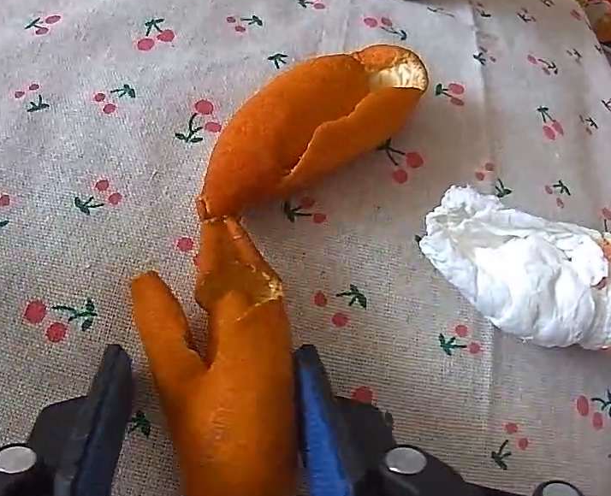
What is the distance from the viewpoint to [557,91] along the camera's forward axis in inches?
8.26

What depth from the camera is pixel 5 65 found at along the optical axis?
0.16 metres

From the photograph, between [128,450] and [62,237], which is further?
[62,237]

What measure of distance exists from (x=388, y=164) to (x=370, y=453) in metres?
0.10

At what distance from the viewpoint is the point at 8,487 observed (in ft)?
0.21

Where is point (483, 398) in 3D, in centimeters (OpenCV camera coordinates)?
(4.9, 4.0, 13.3)

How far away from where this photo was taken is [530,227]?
0.430ft

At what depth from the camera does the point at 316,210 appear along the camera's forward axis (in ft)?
0.50

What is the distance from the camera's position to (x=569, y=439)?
133 millimetres

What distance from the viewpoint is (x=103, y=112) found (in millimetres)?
156

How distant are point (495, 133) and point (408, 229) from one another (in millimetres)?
59

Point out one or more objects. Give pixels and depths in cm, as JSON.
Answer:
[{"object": "crumpled tissue", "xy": [548, 274], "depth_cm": 12.5}, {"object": "orange peel", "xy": [240, 428], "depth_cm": 9.8}]

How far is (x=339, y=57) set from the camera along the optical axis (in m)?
0.16

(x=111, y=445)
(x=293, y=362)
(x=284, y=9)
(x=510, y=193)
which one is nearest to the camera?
(x=111, y=445)

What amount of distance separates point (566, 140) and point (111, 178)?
6.78 inches

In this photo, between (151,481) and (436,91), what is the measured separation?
0.16 meters

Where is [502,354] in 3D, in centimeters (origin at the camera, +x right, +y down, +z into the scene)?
(5.7, 3.0, 14.1)

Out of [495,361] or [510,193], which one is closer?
[495,361]
